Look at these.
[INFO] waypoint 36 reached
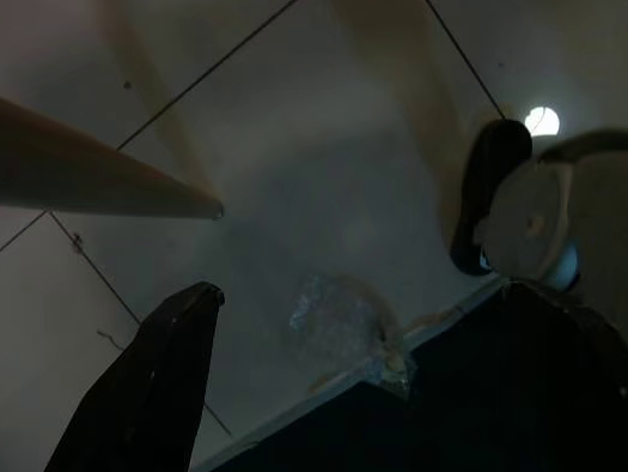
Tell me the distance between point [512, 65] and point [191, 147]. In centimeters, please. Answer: 40.0 centimeters
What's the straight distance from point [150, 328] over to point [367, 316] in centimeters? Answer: 56.2 centimeters
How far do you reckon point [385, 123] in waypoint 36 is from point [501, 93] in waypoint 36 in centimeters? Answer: 14.0 centimeters
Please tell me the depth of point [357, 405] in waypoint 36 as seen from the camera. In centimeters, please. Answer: 65.8 centimeters
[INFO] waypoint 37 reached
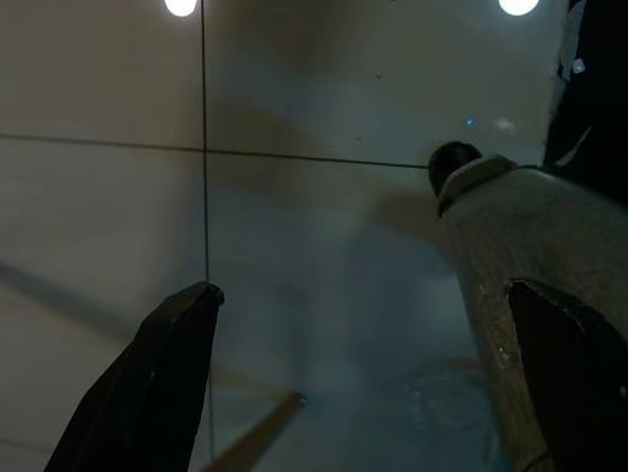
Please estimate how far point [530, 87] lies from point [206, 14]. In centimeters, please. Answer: 40.8 centimeters
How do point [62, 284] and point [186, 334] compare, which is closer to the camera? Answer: point [186, 334]
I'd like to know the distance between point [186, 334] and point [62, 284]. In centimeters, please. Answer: 80.4 centimeters
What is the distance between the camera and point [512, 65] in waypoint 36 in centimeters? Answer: 55.1 centimeters
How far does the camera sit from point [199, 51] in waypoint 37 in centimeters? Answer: 62.8 centimeters
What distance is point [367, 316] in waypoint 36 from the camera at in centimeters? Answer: 63.2 centimeters
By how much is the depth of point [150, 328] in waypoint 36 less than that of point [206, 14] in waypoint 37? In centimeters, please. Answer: 53.0 centimeters
